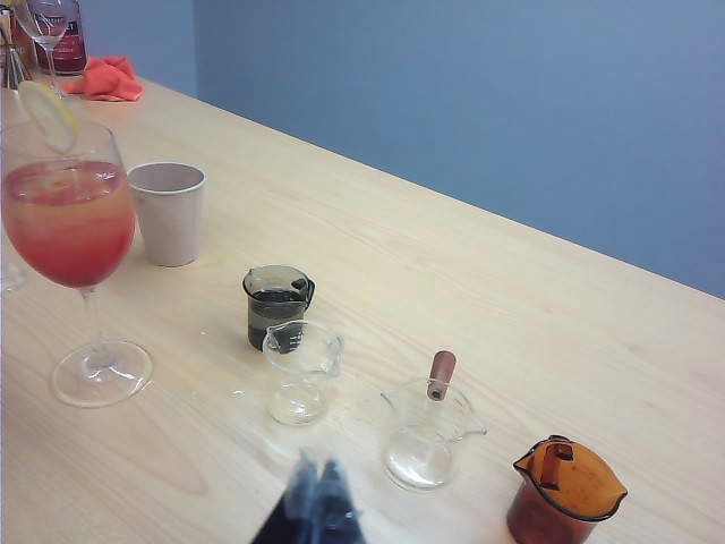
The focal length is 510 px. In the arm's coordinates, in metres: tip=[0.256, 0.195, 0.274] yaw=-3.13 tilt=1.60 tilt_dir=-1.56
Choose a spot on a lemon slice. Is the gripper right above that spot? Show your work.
Lemon slice: pixel (41, 102)
Spot straight below the gripper: below the picture
Offset right in the picture ≈ -0.204 m
Offset up in the picture ≈ 0.268 m
Picture right, in the arm's axes = (cos(yaw), sin(yaw)) = (cos(-3.13), sin(-3.13)) = (-1.000, -0.012)
Picture up, in the arm's axes = (-sin(yaw), cos(yaw)) = (0.012, -1.000)
Move = offset right · picture right + offset up · picture up = -0.204 · (-1.000, -0.012) + 0.268 · (0.012, -1.000) = (0.207, -0.266) m
Goal = tip + move = (0.256, 0.195) + (0.207, -0.266) = (0.463, -0.071) m
Length of the move = √(0.207² + (-0.266)²) = 0.337 m
Lined up (within 0.02 m)? 0.337 ≥ 0.02, so no
